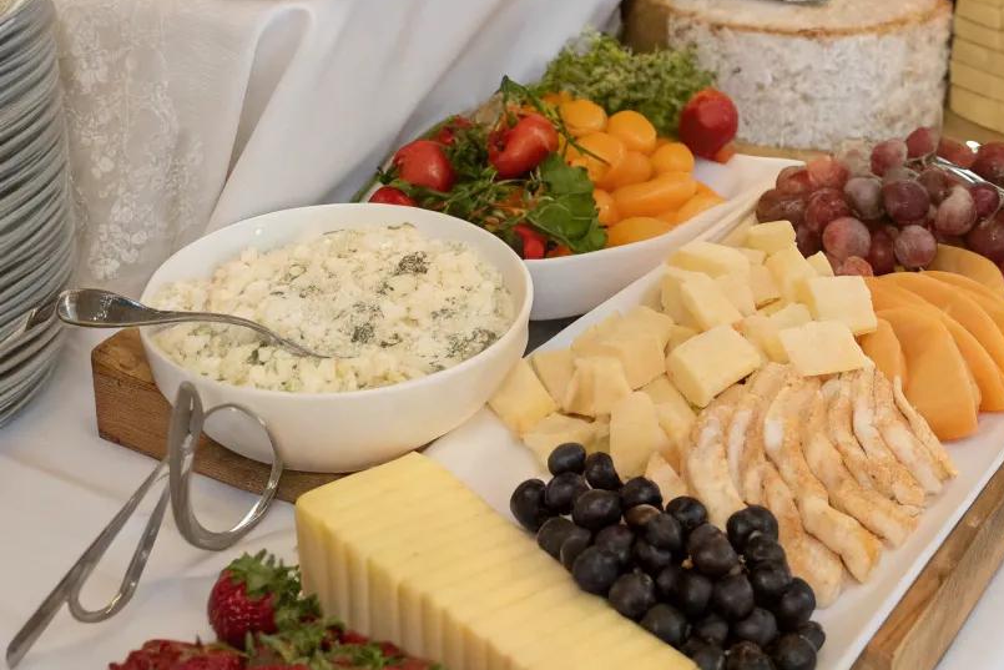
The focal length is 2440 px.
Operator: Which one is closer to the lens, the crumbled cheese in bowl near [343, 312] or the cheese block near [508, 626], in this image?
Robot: cheese block
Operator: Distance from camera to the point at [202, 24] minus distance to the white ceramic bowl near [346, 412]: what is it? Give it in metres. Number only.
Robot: 0.25
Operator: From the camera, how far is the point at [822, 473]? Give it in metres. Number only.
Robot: 1.32
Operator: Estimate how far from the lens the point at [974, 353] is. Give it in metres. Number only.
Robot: 1.42
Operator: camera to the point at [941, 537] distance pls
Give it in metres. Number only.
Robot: 1.31
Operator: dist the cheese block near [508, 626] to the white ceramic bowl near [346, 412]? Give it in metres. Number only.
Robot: 0.21
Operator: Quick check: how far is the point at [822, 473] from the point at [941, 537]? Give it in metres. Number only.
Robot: 0.07
